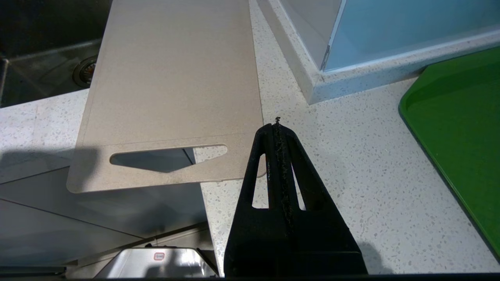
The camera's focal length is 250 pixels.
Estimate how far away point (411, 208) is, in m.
0.278
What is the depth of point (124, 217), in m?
0.655
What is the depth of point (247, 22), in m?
0.420
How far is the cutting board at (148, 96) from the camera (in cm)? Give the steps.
Actual size ~ 25.0 cm
Opposite edges: (88, 96), (259, 96)
Size in the image = 259 - 88 = 171 px
Depth = focal length * actual size / size in the image = 250 * 25.0 / 171 = 36.5 cm
